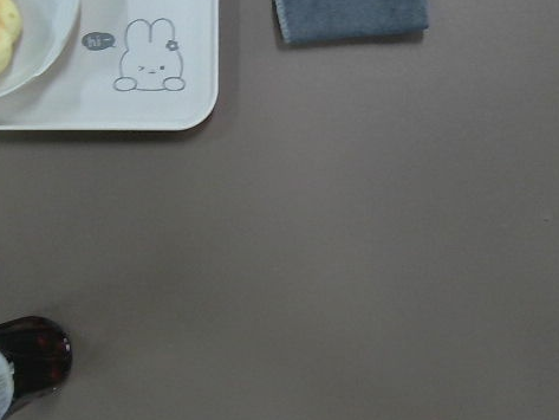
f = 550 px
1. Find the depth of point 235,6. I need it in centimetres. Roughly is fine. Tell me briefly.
I'd say 46 cm.
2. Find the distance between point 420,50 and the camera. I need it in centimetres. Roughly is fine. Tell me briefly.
It's 46 cm away.
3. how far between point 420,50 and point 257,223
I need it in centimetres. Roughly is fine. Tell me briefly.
Looks like 20 cm.
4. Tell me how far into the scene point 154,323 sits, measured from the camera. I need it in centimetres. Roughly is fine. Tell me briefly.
Around 44 cm.
